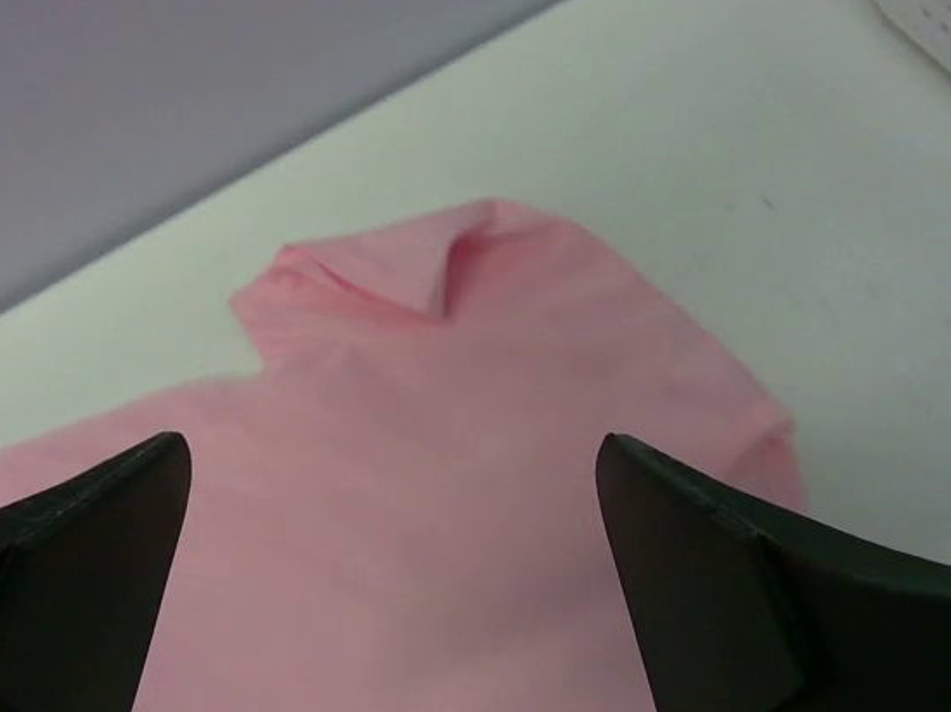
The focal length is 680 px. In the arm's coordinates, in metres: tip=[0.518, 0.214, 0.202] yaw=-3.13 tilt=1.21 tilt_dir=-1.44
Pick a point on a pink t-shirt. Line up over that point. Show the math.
Pink t-shirt: pixel (394, 598)
Going straight down, the gripper lands at: (506, 514)
Error right in the picture: about -0.054 m
Error up in the picture: about -0.037 m
Picture right, in the arm's axes = (cos(yaw), sin(yaw)) = (cos(-3.13), sin(-3.13)) = (-1.000, -0.012)
Picture up, in the arm's axes = (-sin(yaw), cos(yaw)) = (0.012, -1.000)
Move = error right * picture right + error up * picture up = -0.054 * (-1.000, -0.012) + (-0.037) * (0.012, -1.000) = (0.054, 0.038) m
Target = tip + move = (0.518, 0.214) + (0.054, 0.038) = (0.572, 0.252) m
Distance to move = sqrt(0.054^2 + 0.038^2) = 0.066 m
Lined up to begin with (within 0.02 m)? 0.066 >= 0.02, so no
